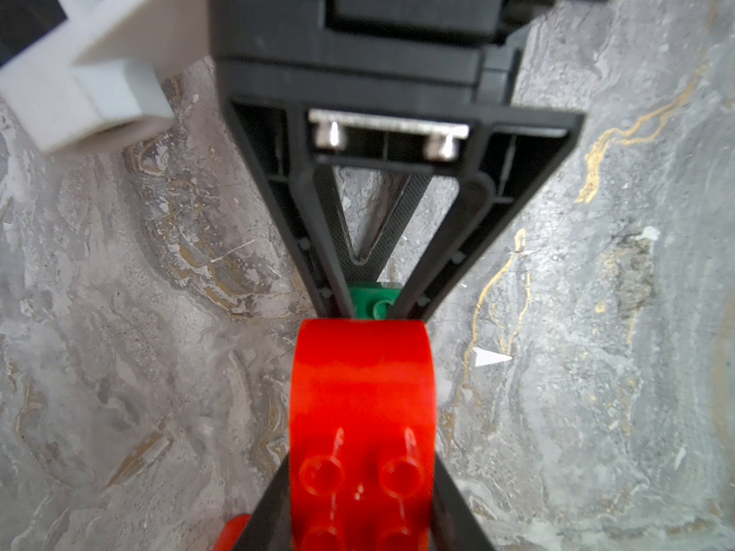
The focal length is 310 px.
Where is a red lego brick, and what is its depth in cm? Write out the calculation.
Pixel: (362, 395)
Edges: (290, 435), (434, 435)
Apparent size = 434 − 290 = 144 px
Real size ≈ 3.2 cm
Depth = focal length × real size ÷ apparent size = 310 × 3.2 ÷ 144 = 6.9 cm
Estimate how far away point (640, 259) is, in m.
0.152
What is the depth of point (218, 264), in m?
0.164
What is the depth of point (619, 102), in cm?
14.5
